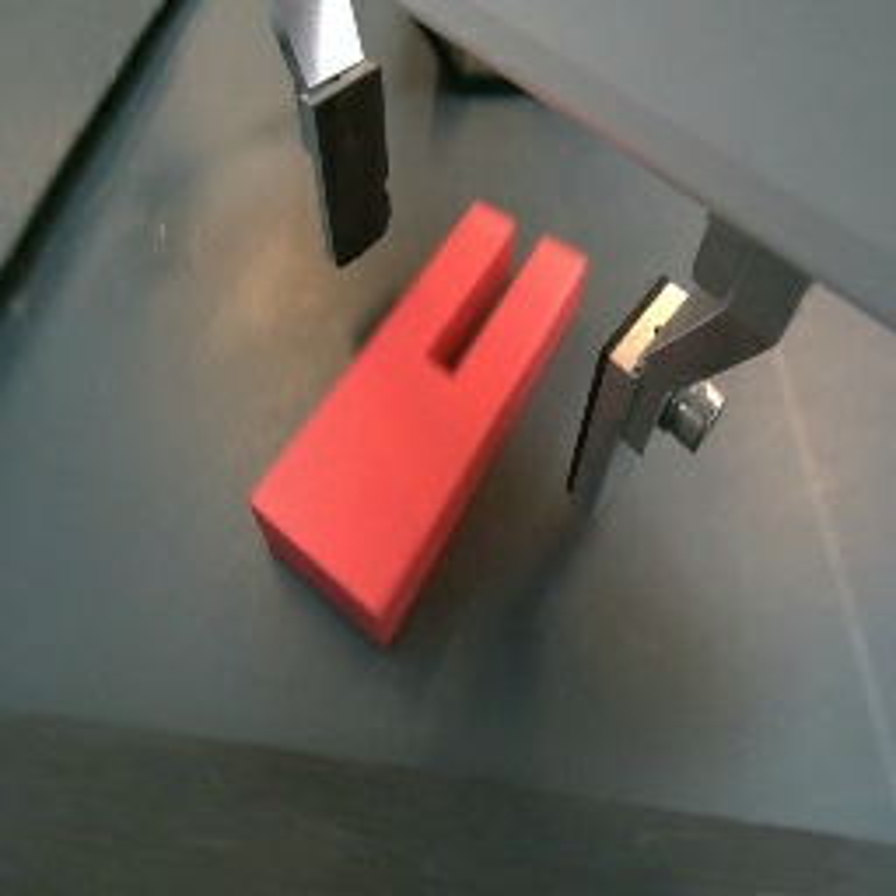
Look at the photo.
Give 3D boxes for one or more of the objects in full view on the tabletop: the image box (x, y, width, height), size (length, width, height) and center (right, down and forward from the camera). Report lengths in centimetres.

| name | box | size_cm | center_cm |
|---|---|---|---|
| red slotted block | [252, 203, 336, 441] | [10.1, 4.1, 1.6] | [-0.2, -1.0, 15.0] |

